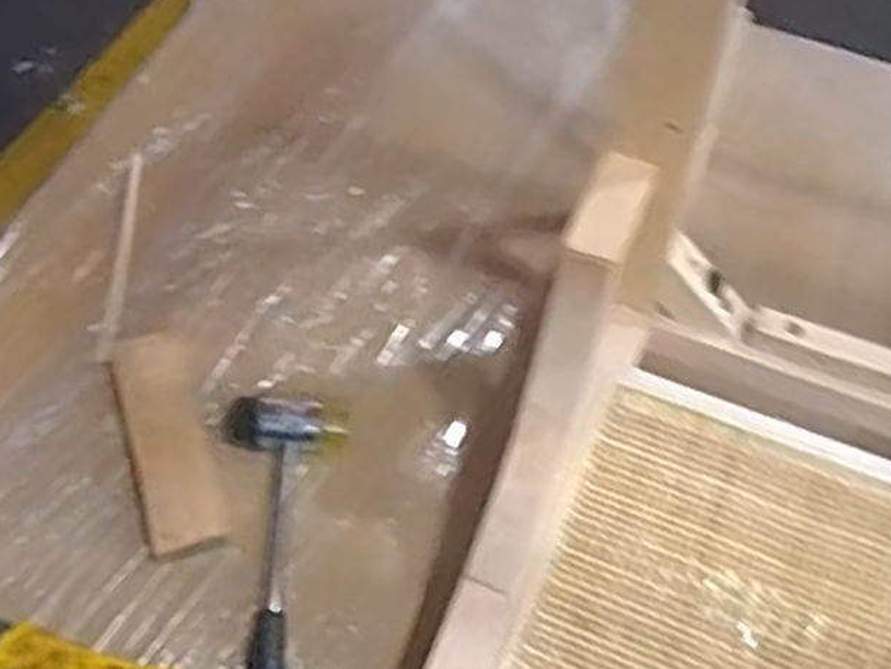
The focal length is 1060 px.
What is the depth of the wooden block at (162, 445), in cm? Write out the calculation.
Opposite edges: (145, 334), (192, 551)
Physical span ≈ 15.5 cm
Span in the image = sqrt((192 - 145)^2 + (551 - 334)^2) = 222 px
Depth = focal length * physical span / span in the image = 1060 * 15.5 / 222 = 74.0 cm
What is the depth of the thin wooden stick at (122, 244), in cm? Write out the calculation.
Opposite edges: (140, 153), (102, 362)
Physical span ≈ 16.8 cm
Span in the image = sqrt((140 - 102)^2 + (362 - 153)^2) = 212 px
Depth = focal length * physical span / span in the image = 1060 * 16.8 / 212 = 84.0 cm
